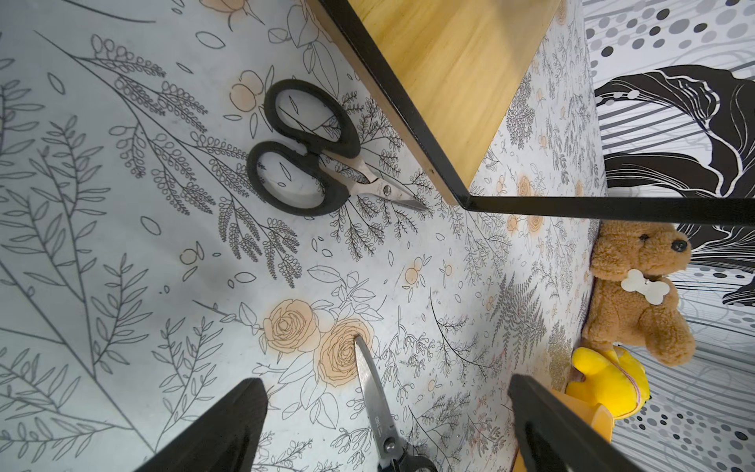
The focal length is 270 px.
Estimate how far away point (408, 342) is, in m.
0.195
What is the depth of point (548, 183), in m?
0.322
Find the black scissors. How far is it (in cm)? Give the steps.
Pixel: (339, 187)
Edge pixels: (277, 208), (358, 139)
Size in the image = √((358 − 277)² + (208 − 139)²) = 106 px
Real size ≈ 5.6 cm
Distance = focal length × real size / size in the image = 270 × 5.6 / 106 = 14.3 cm
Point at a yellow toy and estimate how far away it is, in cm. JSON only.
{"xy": [614, 386], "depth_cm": 40.0}
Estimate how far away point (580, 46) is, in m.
0.339
